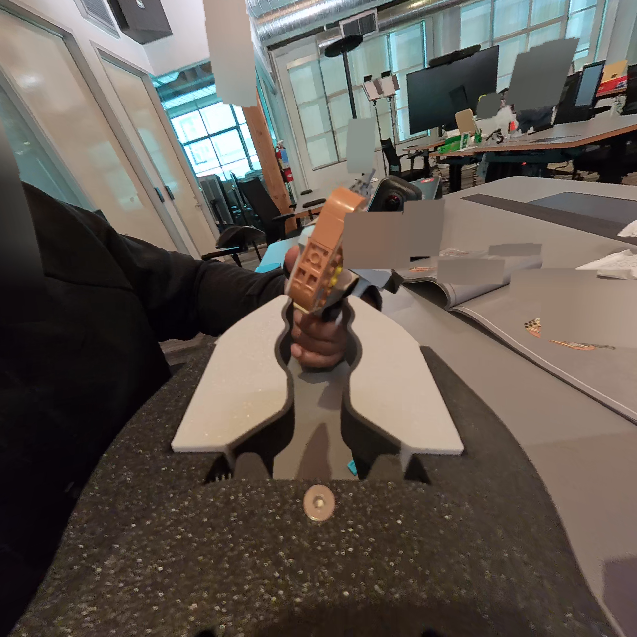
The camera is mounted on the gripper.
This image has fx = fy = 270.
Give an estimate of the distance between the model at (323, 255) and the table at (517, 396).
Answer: My estimate is 19.0cm.
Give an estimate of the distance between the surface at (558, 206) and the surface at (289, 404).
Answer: My estimate is 67.4cm.
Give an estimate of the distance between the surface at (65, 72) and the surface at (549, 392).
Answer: My estimate is 369.3cm.
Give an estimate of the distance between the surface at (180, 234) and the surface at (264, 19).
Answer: My estimate is 338.9cm.
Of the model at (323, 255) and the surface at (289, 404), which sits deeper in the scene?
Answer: the model at (323, 255)
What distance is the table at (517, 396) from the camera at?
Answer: Roughly 20.8cm from the viewpoint.
